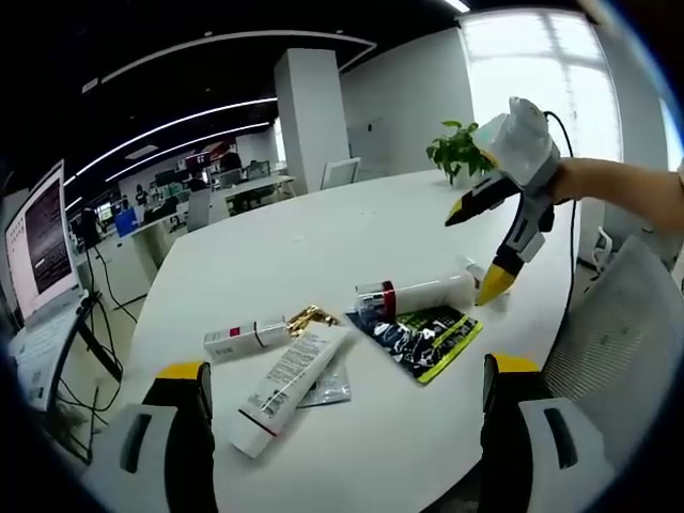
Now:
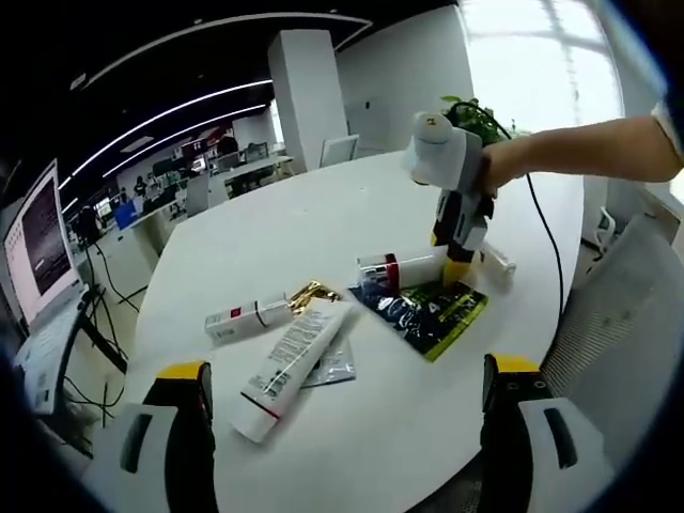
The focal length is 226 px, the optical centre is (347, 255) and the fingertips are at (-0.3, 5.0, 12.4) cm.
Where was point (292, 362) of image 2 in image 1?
[289, 383]
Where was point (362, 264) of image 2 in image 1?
[360, 291]
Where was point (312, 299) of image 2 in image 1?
[310, 323]
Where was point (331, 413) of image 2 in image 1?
[327, 432]
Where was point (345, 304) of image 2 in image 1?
[342, 328]
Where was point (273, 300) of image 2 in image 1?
[271, 322]
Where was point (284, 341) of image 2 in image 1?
[282, 362]
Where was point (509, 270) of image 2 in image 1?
[503, 297]
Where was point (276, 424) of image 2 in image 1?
[272, 441]
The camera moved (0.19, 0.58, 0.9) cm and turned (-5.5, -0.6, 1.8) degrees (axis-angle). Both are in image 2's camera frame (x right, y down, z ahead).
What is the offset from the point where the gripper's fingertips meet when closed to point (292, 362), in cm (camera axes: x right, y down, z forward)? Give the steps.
Same point in image 1: (289, 383)
Lens distortion: too large to triangulate
Depth by eye ≈ 19.0 cm
Right of the camera ≈ -5.2 cm
Down from the camera ≈ 10.1 cm
Offset = (right, down, depth) - fingertips = (-5.2, 10.1, 19.0) - (-0.3, 5.0, 12.4) = (-4.9, 5.1, 6.6) cm
Between the fingers? no
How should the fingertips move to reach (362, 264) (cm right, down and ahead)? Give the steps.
Same point in image 1: (360, 291)
Lens distortion: small
With the camera's turn undone = (360, 291) rotated by (5.5, 0.6, -1.8) degrees = (363, 269)
Parallax in y = 269 - 264 = 5 px, too small to triangulate
Depth by eye ≈ 28.5 cm
Right of the camera = (x - centre x) · depth / focal length = (362 - 347) · 28.5 / 226 = 1.9 cm
Down from the camera = (y - centre y) · depth / focal length = (264 - 255) · 28.5 / 226 = 1.1 cm
Offset = (right, down, depth) - fingertips = (1.9, 1.1, 28.5) - (-0.3, 5.0, 12.4) = (2.2, -3.9, 16.1) cm
Between the fingers? no
